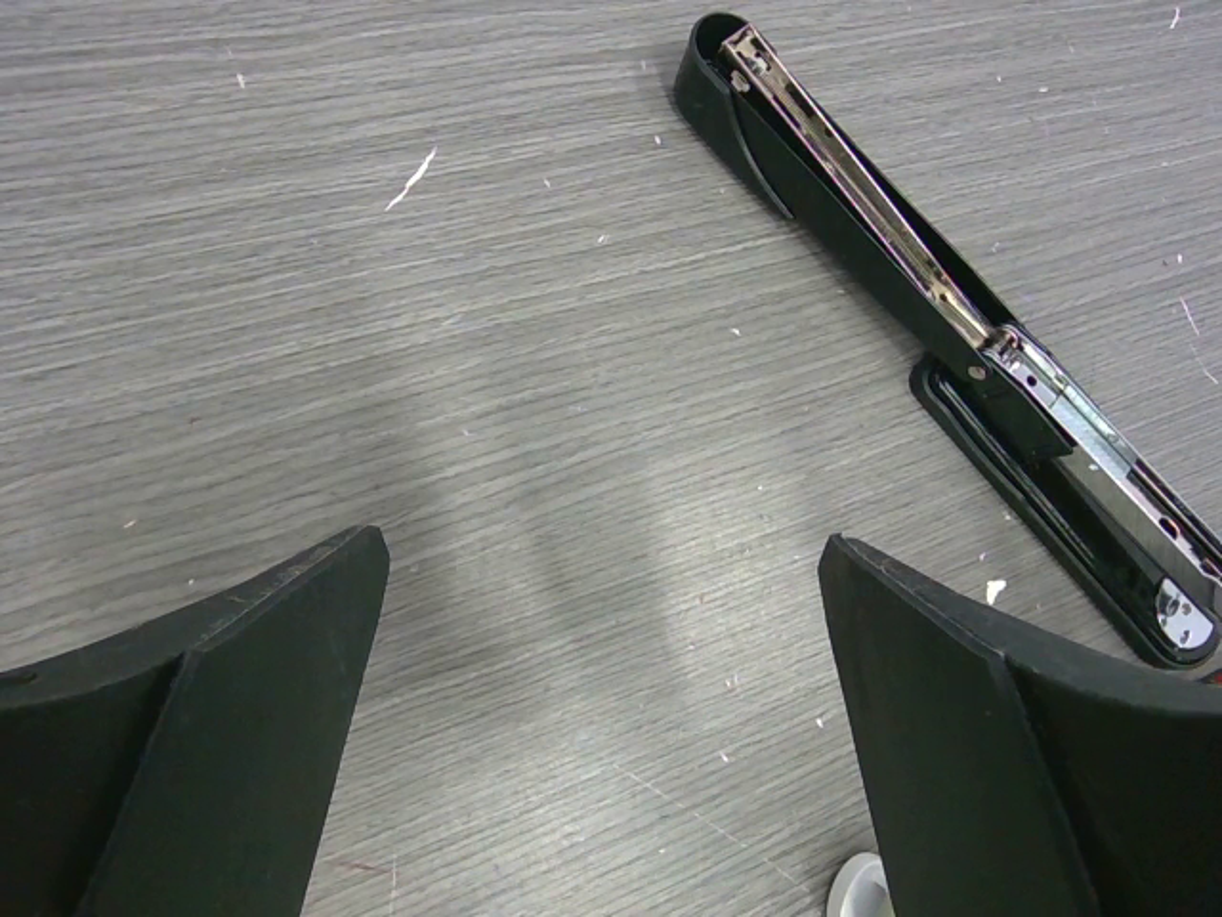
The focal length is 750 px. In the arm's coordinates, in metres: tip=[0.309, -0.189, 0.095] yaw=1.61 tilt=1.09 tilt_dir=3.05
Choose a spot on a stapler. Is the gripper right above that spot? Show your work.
Stapler: at (990, 383)
Where the gripper would land: (534, 564)
Error right in the image ≈ 0.145 m
Error up in the image ≈ 0.061 m
Image right, in the arm's axes = (cos(yaw), sin(yaw)) = (cos(1.61), sin(1.61)) = (-0.039, 0.999)
Image up, in the arm's axes = (-sin(yaw), cos(yaw)) = (-0.999, -0.039)
Move = error right · image right + error up · image up = 0.145 · (-0.039, 0.999) + 0.061 · (-0.999, -0.039) = (-0.067, 0.142) m
New position = tip + move = (0.309, -0.189) + (-0.067, 0.142) = (0.242, -0.047) m
Distance to move = √((-0.067)² + 0.142²) = 0.157 m
Lined up (within 0.02 m)? 0.157 ≥ 0.02, so no
